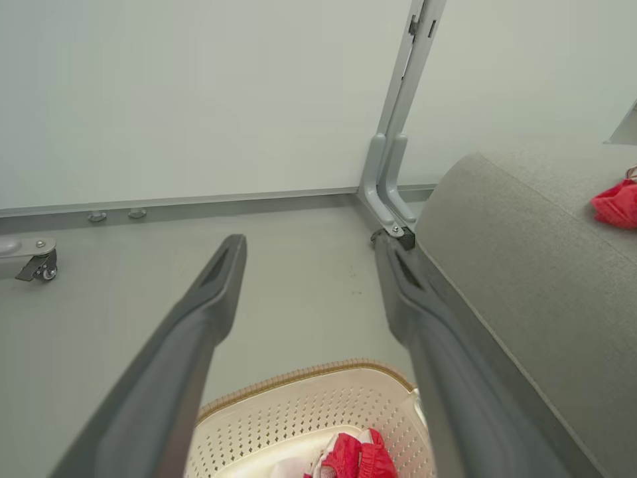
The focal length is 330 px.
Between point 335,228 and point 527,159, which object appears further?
point 335,228

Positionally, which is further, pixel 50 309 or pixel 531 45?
pixel 531 45

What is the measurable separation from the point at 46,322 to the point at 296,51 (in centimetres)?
68.2

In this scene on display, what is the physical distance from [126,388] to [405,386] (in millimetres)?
409

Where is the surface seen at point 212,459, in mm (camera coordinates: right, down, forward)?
(-126, 264, 381)

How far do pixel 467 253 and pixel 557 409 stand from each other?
0.821 ft

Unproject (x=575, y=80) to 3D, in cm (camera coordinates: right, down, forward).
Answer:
(74.4, -45.8, 93.3)

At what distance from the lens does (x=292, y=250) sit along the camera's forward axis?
2.558 ft

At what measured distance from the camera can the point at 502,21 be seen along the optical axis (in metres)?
0.739

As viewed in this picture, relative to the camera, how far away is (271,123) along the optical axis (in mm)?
702

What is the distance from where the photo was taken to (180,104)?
23.98 inches

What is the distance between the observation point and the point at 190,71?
580 mm

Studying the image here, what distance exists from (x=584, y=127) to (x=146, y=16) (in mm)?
1307

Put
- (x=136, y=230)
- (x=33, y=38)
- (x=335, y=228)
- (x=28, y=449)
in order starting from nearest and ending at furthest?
(x=28, y=449)
(x=33, y=38)
(x=136, y=230)
(x=335, y=228)

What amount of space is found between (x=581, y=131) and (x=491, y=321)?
3.119ft

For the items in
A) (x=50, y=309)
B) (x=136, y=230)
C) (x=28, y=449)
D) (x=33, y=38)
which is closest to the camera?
(x=28, y=449)

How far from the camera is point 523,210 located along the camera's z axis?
0.494 metres

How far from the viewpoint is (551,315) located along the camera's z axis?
45.1 cm

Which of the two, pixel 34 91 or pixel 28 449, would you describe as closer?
pixel 28 449

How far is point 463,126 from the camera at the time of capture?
35.50 inches

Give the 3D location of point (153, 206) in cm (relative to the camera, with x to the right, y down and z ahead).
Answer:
(-41.9, -8.2, 80.0)

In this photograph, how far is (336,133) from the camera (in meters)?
0.777

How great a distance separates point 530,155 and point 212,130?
1.959 ft
